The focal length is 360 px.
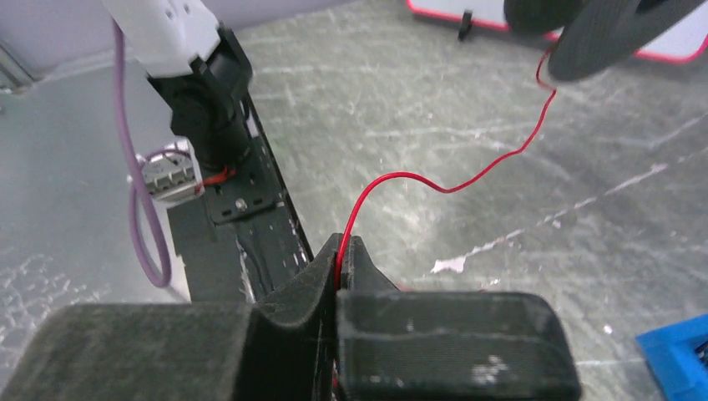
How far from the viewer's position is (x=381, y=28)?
601 millimetres

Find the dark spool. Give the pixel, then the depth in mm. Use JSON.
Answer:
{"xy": [609, 38], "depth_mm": 288}

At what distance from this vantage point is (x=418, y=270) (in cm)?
36.7

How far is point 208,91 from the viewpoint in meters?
0.322

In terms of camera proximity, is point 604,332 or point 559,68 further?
point 604,332

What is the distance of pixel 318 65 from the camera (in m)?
0.550

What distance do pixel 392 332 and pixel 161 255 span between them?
383mm

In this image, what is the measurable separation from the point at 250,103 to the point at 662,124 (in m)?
0.557

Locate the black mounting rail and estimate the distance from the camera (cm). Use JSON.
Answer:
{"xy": [250, 225], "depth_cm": 39.7}

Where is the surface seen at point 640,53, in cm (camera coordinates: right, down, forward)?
(39.1, -20.3, 50.0)

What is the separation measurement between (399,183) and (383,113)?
118mm

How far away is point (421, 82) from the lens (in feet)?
1.720

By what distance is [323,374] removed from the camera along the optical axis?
65 millimetres

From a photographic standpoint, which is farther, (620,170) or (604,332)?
(620,170)

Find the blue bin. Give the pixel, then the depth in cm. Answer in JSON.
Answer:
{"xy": [676, 351], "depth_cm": 26.9}

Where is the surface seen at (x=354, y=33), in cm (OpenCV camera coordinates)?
(-1.0, -27.1, 59.4)

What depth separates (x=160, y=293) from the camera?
354 millimetres

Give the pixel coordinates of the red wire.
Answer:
[401, 173]

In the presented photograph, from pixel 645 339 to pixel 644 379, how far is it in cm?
4.5

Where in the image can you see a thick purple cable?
[138, 218]

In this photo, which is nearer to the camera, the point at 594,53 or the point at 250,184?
the point at 594,53

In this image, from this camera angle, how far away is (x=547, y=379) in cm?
2.9
